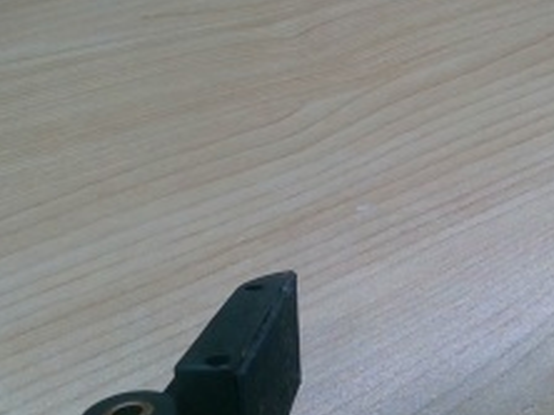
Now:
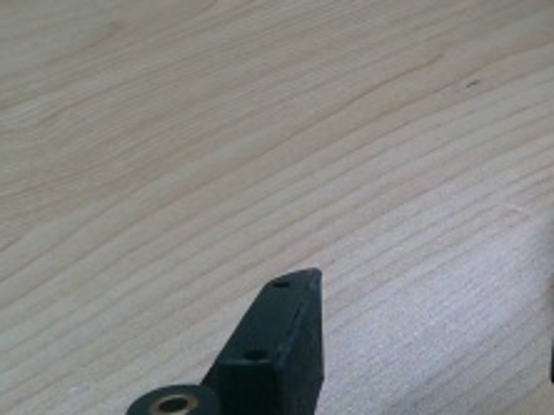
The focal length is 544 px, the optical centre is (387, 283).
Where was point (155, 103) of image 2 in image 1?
[386, 27]
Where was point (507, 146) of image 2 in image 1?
out of view
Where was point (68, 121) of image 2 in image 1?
[319, 34]
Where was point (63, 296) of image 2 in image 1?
[338, 148]
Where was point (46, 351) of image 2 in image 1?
[332, 181]
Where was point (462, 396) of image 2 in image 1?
out of view
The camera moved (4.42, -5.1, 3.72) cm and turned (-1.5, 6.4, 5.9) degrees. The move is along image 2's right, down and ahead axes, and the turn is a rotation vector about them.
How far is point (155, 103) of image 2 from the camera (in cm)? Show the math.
In image 1: (386, 27)
Lens distortion: small
Corrected for the turn = (386, 27) rotated by (1.5, -6.4, -5.9) degrees = (297, 12)
Shift in x = 297 - 155 = 142 px
Pixels from centre = 297 - 387 = -90 px
Depth = (focal length * move right - pixels from centre * move ahead) / shift = (544 * 4.42 - (-90) * 3.72) / 142 = (2404.48 - (-334.8)) / 142 = 2739.28 / 142 = 19.3 cm
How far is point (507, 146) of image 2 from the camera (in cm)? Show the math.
In image 1: out of view, so can't triangulate
Depth by eye: about 18.2 cm
